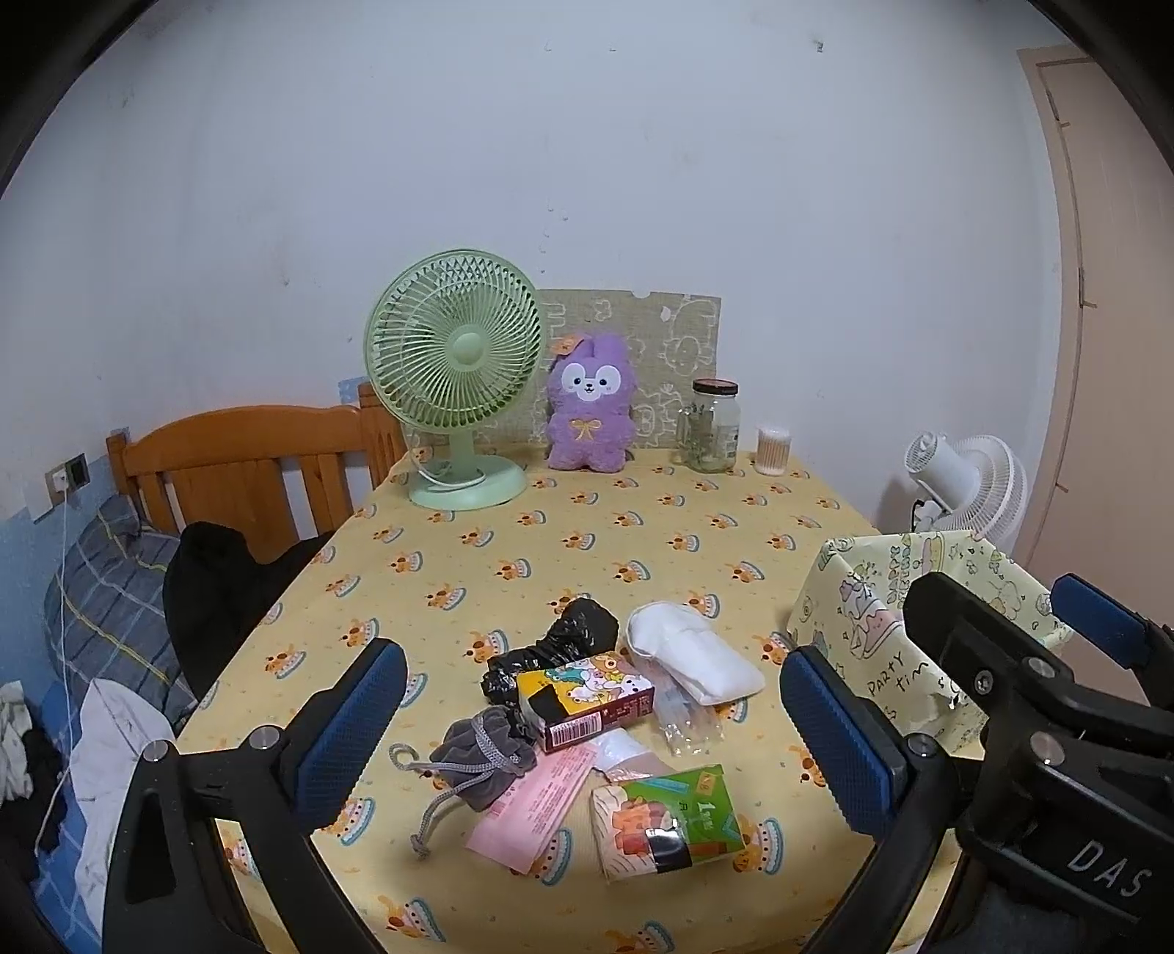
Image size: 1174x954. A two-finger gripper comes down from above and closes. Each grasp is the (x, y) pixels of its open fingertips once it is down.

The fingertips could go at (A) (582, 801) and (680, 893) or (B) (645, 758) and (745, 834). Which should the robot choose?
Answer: A

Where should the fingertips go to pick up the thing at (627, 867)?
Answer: [[642, 775], [685, 897]]

